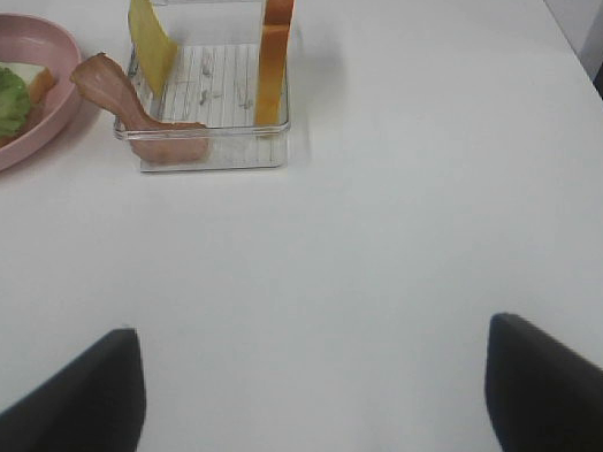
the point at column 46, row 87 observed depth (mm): 512
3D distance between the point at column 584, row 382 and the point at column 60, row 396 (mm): 80
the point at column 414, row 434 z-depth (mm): 336
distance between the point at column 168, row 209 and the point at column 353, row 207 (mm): 141
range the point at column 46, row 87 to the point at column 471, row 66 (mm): 388
